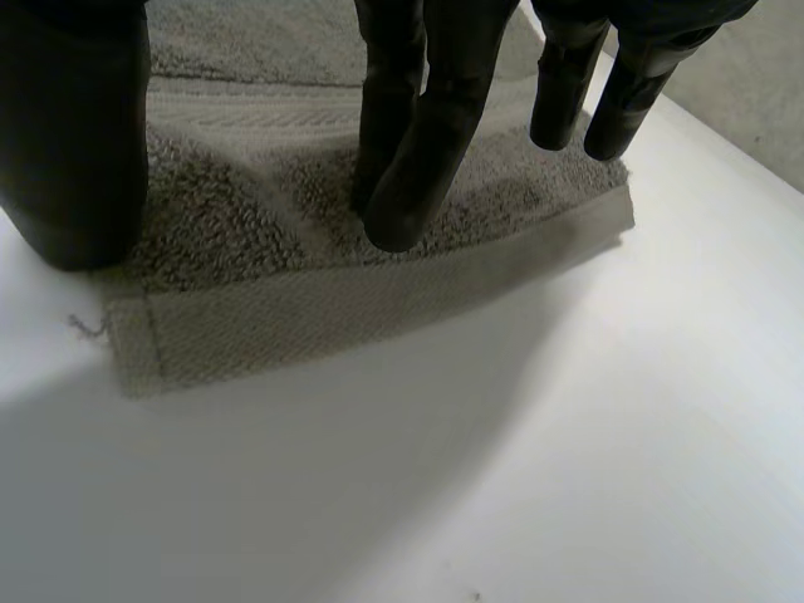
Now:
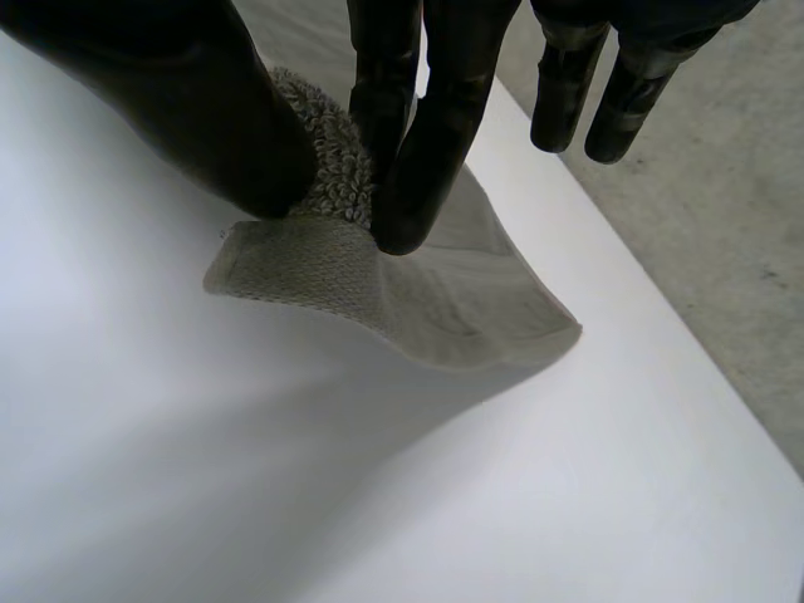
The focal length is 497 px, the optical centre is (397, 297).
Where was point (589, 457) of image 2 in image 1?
[787, 281]
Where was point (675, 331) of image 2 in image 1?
[754, 166]
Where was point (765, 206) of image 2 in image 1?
out of view
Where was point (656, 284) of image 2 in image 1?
[711, 128]
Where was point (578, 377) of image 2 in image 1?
[721, 206]
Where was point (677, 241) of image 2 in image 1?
[727, 72]
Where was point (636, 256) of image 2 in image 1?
[681, 105]
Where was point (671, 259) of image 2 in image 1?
[724, 94]
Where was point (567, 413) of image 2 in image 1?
[739, 240]
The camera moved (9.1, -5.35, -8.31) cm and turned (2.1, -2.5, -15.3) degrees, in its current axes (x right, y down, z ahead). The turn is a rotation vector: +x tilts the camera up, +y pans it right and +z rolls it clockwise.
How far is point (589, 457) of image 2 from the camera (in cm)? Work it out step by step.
In image 1: (787, 281)
Lens distortion: small
Corrected for the turn = (787, 281) rotated by (-2.1, 2.5, 15.3) degrees = (812, 409)
Parallax in x = 812 − 589 = 223 px
Pixels from centre = 812 − 397 = 415 px
Depth = (focal length × move right − pixels from centre × move ahead) ÷ parallax = (497 × 9.1 − 415 × (-8.31)) ÷ 223 = (4522.7 − (-3448.65)) ÷ 223 = 7971.35 ÷ 223 = 35.7 cm
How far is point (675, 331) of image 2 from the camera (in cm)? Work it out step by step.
In image 1: (754, 166)
Lens distortion: small
Corrected for the turn = (754, 166) rotated by (-2.1, 2.5, 15.3) degrees = (806, 285)
Parallax in x = 806 − 675 = 131 px
Pixels from centre = 806 − 397 = 409 px
Depth = (focal length × move right − pixels from centre × move ahead) ÷ parallax = (497 × 9.1 − 409 × (-8.31)) ÷ 131 = (4522.7 − (-3398.79)) ÷ 131 = 7921.49 ÷ 131 = 60.5 cm
